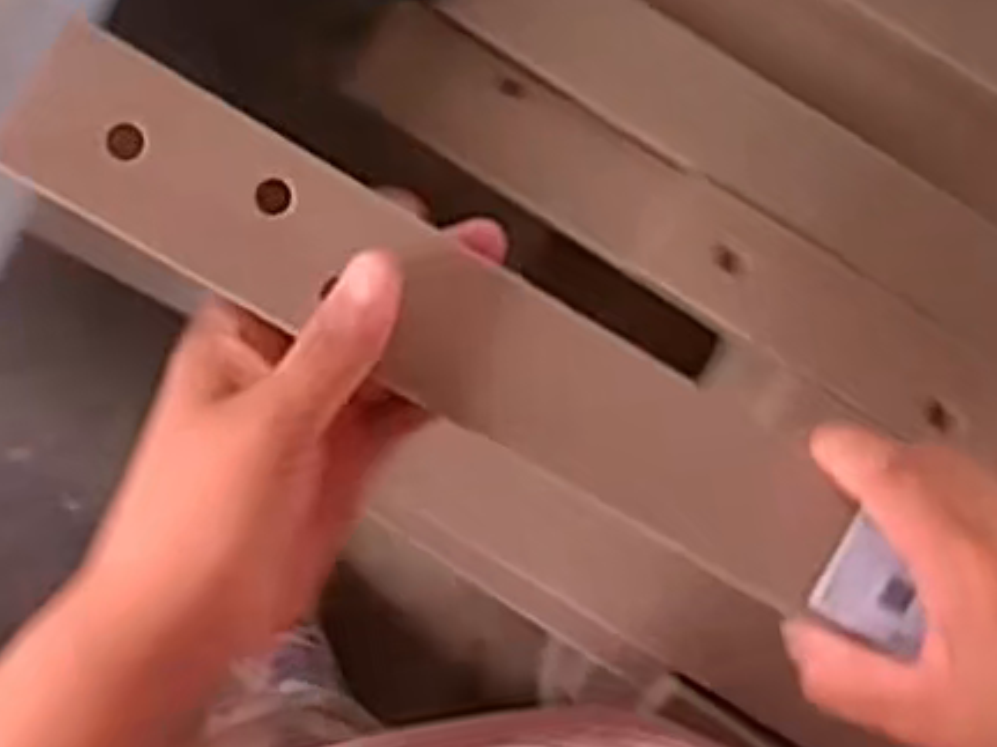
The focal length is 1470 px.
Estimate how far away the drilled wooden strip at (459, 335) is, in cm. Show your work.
Edges: (25, 86), (916, 607)
Real span: about 32.5 cm
Span in the image = sqrt((916 - 25)^2 + (607 - 86)^2) = 1032 px
Distance from the camera = focal length * real span / span in the image = 1470 * 32.5 / 1032 = 46.3 cm
